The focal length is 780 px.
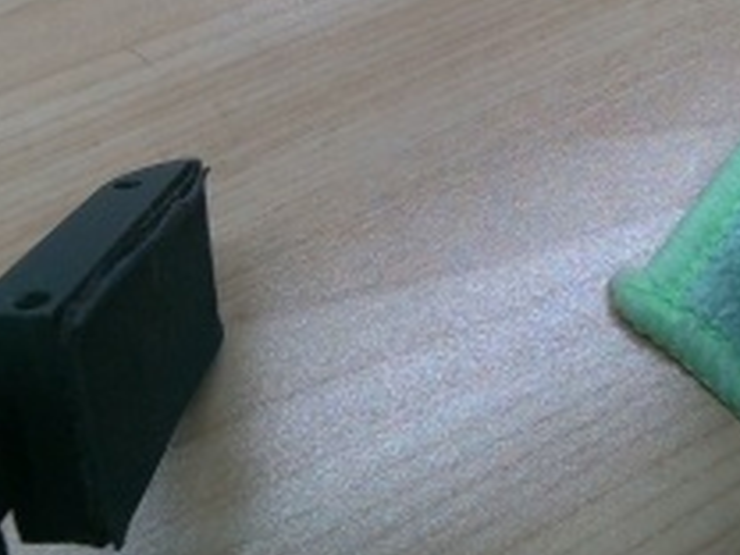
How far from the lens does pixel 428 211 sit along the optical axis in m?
0.110

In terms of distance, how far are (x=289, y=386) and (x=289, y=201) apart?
0.027m

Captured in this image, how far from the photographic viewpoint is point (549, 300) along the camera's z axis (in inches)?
4.10

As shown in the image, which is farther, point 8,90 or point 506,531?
point 8,90

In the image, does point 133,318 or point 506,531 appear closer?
point 133,318

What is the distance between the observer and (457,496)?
96mm

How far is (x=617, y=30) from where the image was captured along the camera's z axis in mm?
120

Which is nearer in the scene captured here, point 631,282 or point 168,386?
point 168,386

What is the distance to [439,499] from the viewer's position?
9.6cm

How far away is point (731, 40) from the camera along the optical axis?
118 millimetres

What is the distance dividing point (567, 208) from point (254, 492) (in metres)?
0.057

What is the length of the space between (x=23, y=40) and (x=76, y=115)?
0.018m

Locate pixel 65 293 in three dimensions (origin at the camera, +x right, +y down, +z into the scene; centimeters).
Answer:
(-2.5, 0.1, 6.6)

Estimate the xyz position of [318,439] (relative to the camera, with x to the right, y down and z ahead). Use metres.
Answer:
(-0.006, 0.020, 0.099)

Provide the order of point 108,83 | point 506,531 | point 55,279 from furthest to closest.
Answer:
point 108,83 > point 506,531 > point 55,279

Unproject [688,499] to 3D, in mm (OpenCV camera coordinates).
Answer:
(39, 27, 93)

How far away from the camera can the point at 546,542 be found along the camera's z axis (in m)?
0.093

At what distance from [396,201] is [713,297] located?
46mm

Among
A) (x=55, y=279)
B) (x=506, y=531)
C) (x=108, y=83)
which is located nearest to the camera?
(x=55, y=279)

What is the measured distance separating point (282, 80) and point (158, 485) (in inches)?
2.42

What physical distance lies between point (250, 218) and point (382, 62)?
33 mm

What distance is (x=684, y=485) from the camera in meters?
0.094

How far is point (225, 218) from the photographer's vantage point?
0.112 metres
